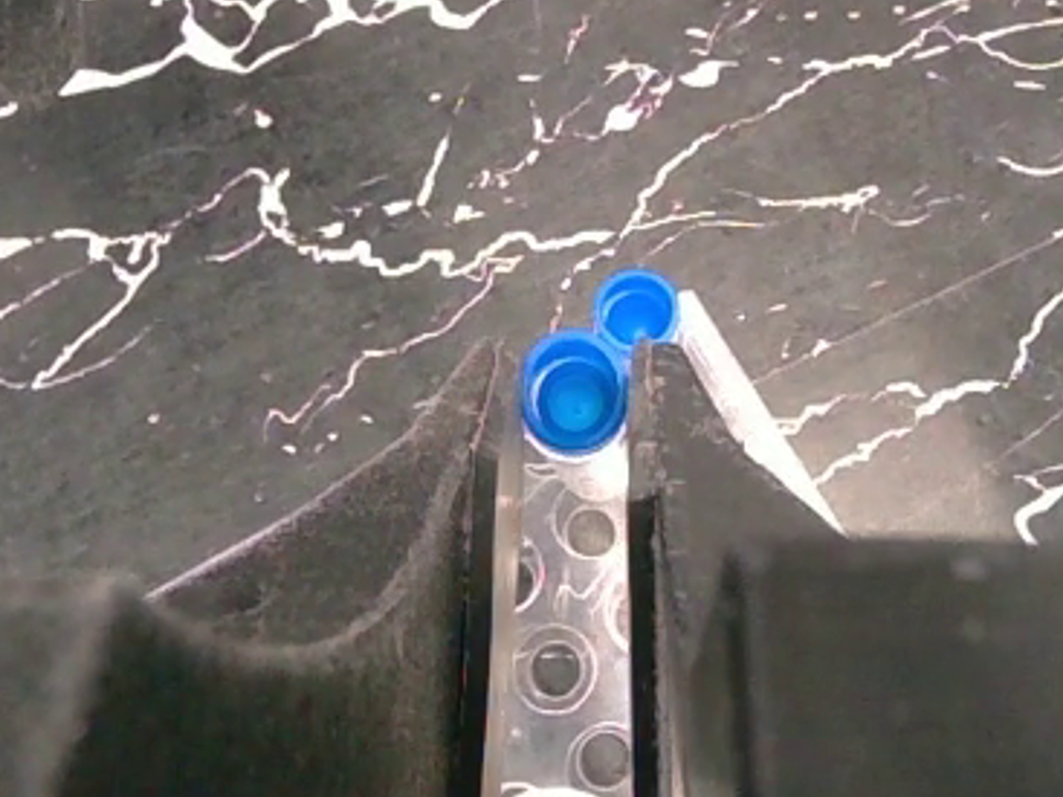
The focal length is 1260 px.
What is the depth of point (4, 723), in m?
0.03
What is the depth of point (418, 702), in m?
0.07
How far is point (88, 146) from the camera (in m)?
0.28
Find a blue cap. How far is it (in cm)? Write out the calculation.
Pixel: (566, 366)
Endpoints: (574, 331), (574, 453)
Span in the image = 453 - 331 = 122 px
Real span: about 1.4 cm
Depth = focal length * real span / span in the image = 1260 * 1.4 / 122 = 14.5 cm
